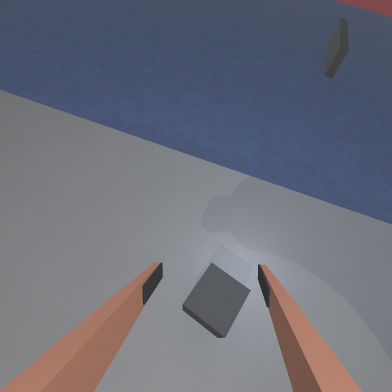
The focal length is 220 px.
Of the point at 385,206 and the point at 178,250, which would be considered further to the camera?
the point at 385,206

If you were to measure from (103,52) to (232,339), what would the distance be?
2.070 m

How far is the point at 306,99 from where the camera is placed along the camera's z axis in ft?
5.351

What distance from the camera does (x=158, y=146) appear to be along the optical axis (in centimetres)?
38.2

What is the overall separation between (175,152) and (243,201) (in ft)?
0.458

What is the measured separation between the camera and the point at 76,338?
0.079 meters

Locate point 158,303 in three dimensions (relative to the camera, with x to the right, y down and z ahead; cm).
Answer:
(-4.0, 12.0, 25.4)

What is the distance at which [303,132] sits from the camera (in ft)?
4.668

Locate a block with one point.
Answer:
(216,300)

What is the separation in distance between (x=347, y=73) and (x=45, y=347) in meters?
2.602

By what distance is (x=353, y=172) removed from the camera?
1.256m

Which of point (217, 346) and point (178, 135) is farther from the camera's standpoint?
point (178, 135)

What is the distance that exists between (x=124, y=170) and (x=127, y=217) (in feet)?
0.267

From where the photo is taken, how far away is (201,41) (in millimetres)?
1992

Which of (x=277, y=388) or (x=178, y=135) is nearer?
(x=277, y=388)

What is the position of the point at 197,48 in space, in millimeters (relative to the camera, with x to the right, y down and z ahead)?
(19, -1252, 1913)

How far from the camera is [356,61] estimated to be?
6.771ft

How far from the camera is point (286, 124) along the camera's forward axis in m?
1.460
